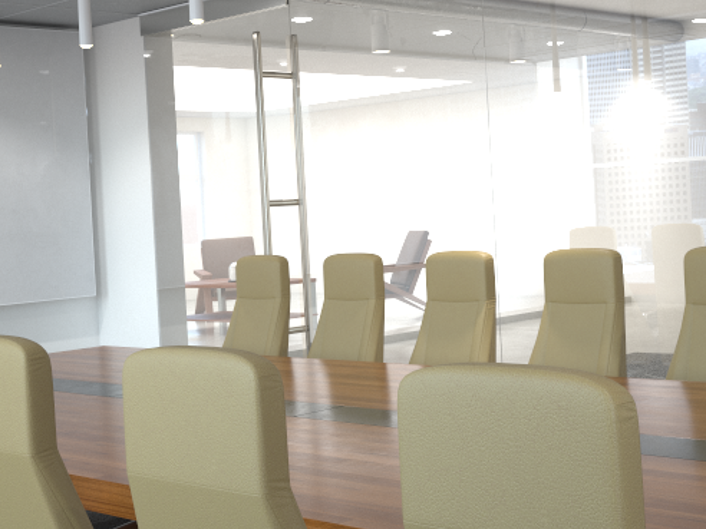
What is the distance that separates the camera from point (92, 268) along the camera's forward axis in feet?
39.7

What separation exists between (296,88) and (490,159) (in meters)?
2.08

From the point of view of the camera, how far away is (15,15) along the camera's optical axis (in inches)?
443

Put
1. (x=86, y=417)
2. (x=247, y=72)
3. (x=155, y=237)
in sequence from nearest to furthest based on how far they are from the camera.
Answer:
(x=86, y=417) → (x=247, y=72) → (x=155, y=237)

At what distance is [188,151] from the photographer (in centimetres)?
1115

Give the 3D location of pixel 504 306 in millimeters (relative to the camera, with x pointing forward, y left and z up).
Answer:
(8700, -1039, -285)

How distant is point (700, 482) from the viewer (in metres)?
3.29

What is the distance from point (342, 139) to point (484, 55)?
1538 millimetres

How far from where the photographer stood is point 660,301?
7.78 metres

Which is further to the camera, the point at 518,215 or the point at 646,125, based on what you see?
the point at 518,215

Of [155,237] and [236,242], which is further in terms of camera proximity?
[155,237]

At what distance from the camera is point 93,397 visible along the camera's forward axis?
5.70m

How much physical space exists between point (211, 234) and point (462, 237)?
113 inches

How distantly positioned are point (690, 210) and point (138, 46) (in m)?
5.92

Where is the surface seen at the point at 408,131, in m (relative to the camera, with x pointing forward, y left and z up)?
(9.24, -0.40, 0.97)

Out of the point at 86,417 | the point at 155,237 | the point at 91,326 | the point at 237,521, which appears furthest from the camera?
the point at 91,326

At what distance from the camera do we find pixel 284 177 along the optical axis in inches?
404

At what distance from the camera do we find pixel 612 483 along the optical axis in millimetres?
1786

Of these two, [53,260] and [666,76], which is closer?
[666,76]

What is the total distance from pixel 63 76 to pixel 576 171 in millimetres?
5651

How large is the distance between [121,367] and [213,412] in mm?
4456

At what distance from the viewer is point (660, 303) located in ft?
25.5

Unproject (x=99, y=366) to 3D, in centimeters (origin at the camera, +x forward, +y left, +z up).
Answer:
(692, 133, -53)
